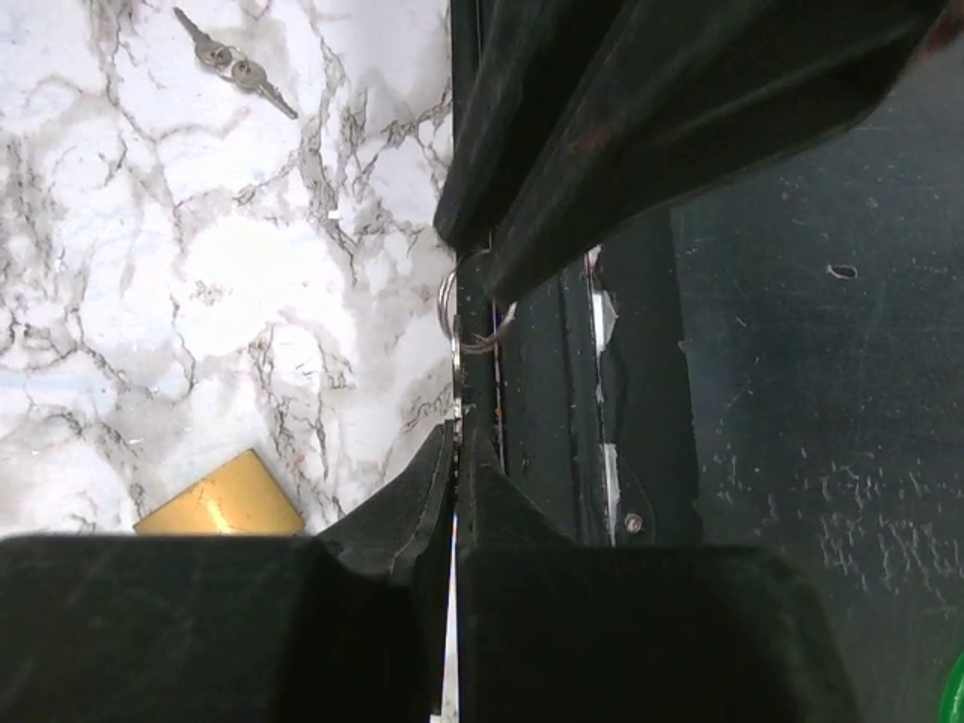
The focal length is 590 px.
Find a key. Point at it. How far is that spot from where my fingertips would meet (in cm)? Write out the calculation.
Where the fingertips would meet: pixel (460, 443), depth ≈ 14.9 cm
Key: pixel (249, 74), depth ≈ 35.1 cm
Ahead = object depth - fingertip depth = 35.1 - 14.9 = 20.2 cm
Right of the fingertips ≈ -13.6 cm
Down from the fingertips ≈ -19.5 cm
Distance = sqrt(ahead^2 + right^2 + down^2) = sqrt(20.2^2 + (-13.6)^2 + (-19.5)^2) = 31.2 cm
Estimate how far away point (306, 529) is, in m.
0.319
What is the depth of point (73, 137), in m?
0.324
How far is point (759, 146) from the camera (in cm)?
10.8
